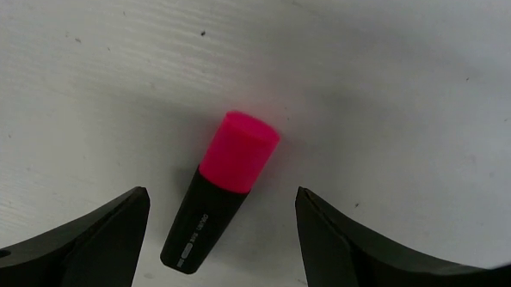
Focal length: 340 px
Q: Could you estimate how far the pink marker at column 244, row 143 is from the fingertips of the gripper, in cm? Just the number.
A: 2.5
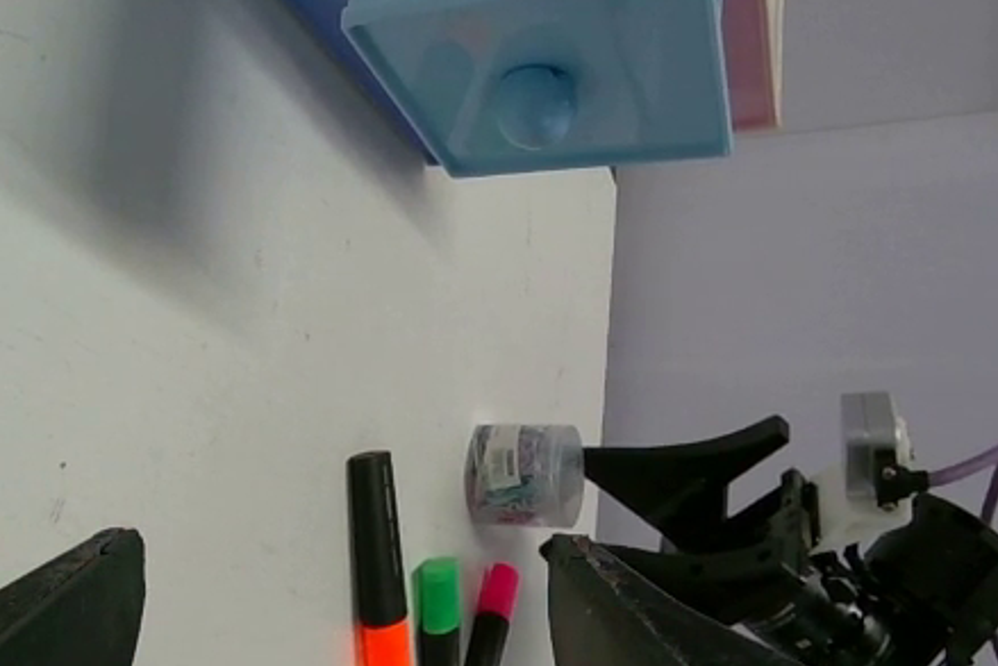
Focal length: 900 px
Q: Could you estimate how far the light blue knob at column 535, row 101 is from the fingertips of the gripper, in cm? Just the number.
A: 11.8
